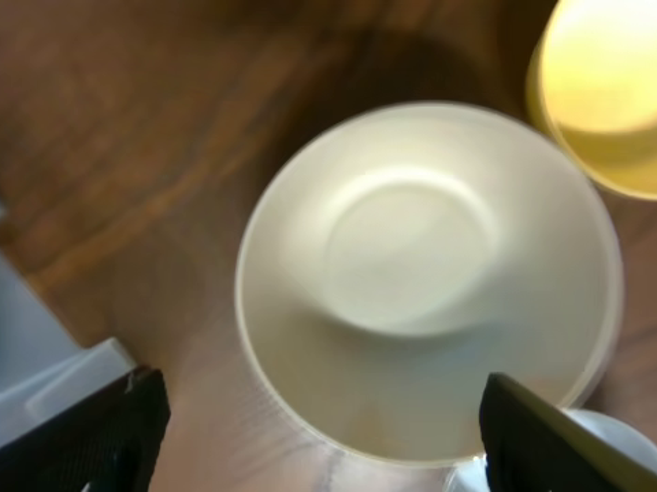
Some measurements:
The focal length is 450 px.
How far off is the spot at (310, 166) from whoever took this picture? 202 mm.
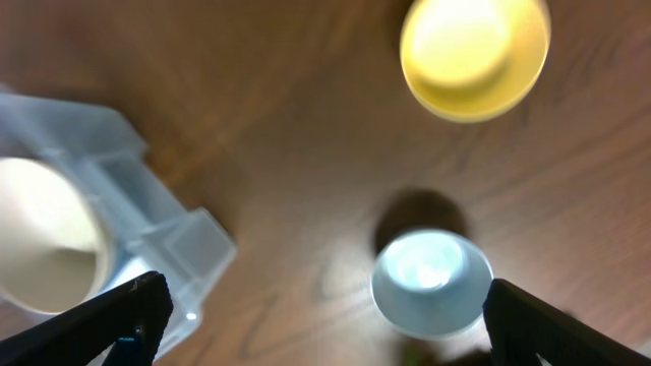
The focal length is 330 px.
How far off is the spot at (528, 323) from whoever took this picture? 73 mm.
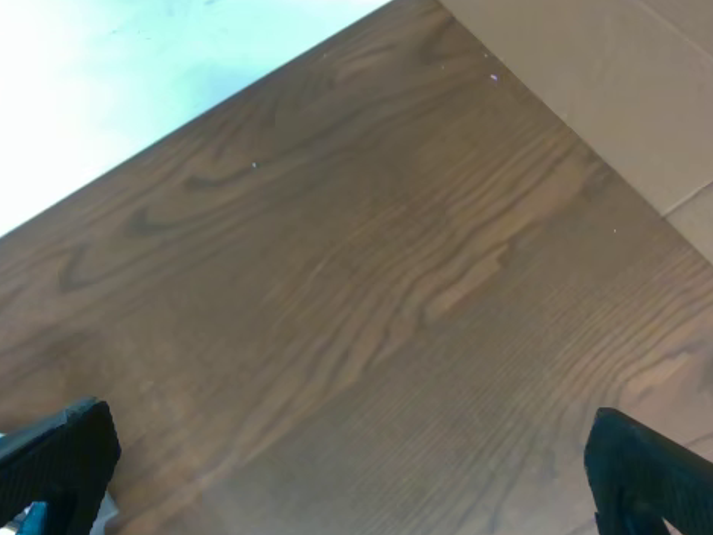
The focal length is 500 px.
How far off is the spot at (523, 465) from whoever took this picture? 460 mm.
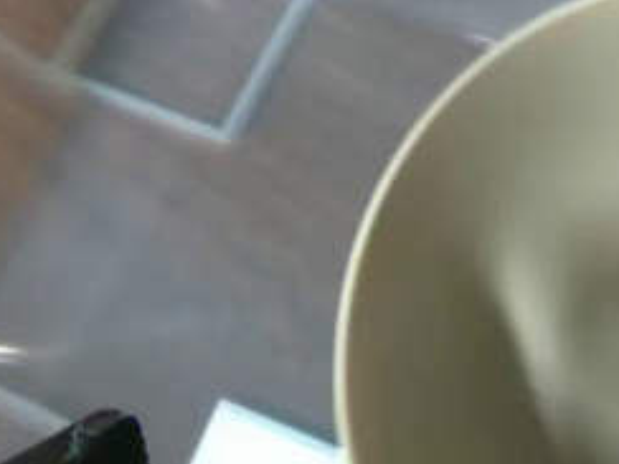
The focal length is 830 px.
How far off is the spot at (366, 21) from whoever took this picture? 290 mm.
